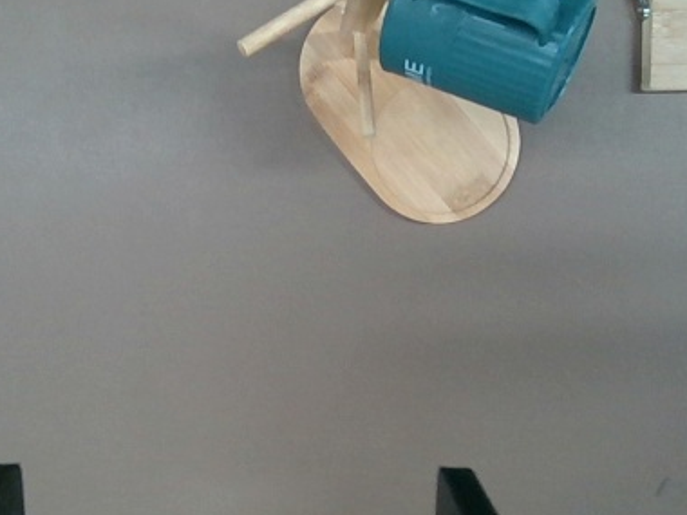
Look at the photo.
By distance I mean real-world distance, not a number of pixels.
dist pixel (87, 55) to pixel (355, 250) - 29.6 centimetres
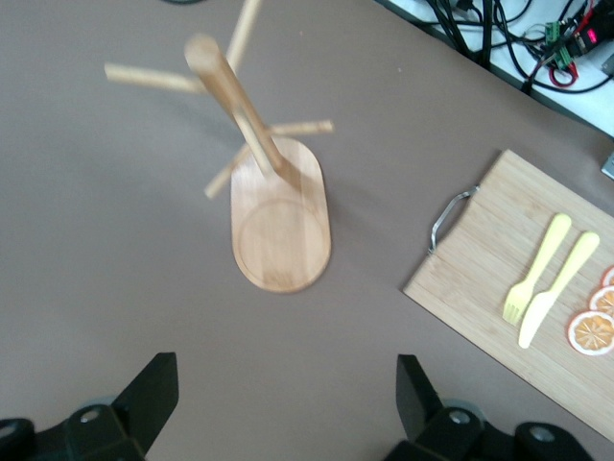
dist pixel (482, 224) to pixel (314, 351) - 28.4 centimetres
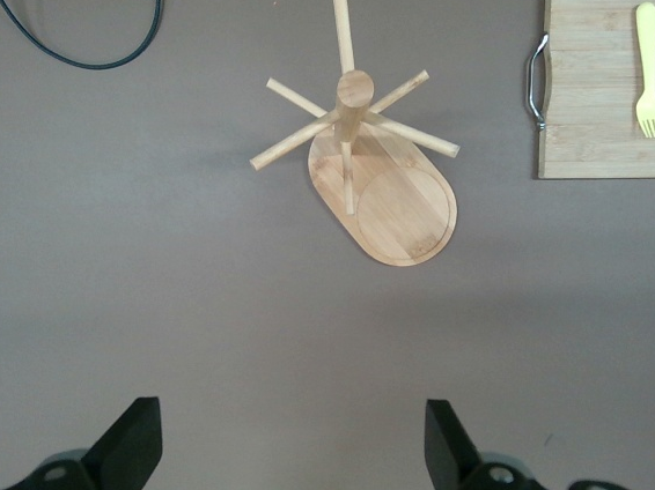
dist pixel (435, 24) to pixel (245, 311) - 44.2 centimetres
